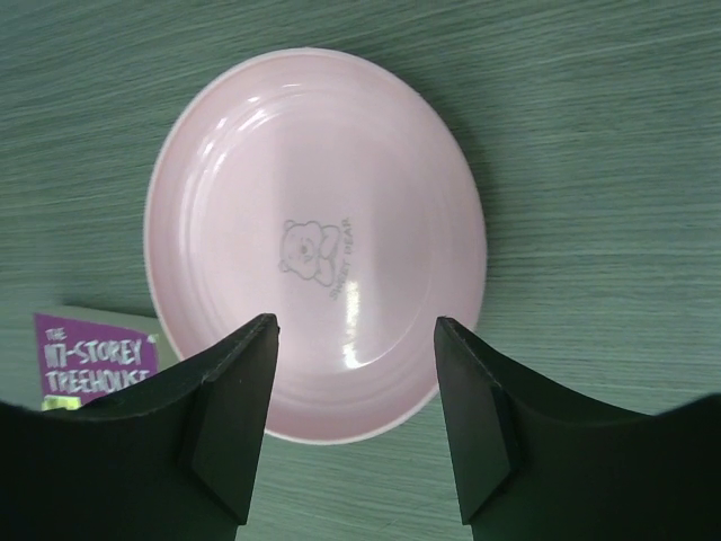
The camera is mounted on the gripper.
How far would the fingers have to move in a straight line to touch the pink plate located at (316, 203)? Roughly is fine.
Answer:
10 cm
